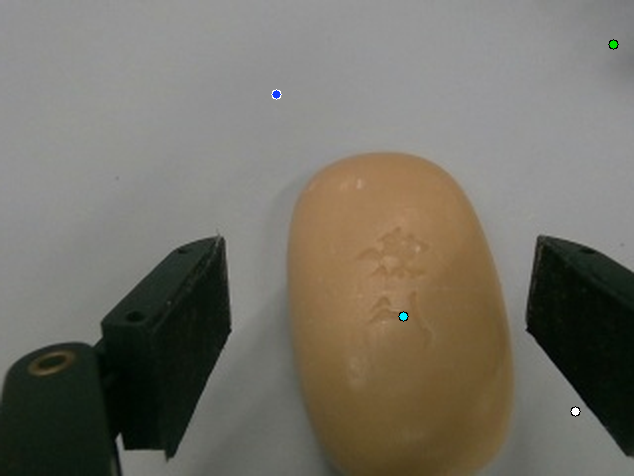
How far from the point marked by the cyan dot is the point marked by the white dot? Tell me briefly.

Approximately 6.3 cm.

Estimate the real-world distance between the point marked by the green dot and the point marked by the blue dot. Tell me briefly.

The distance is about 14.0 cm.

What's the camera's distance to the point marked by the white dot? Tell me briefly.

12.2 cm from the camera.

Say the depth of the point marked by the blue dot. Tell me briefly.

16.5 cm.

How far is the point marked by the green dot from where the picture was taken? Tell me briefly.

The point marked by the green dot sits about 17.2 cm away.

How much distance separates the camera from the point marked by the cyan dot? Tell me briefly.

It's roughly 10.8 cm from the lens.

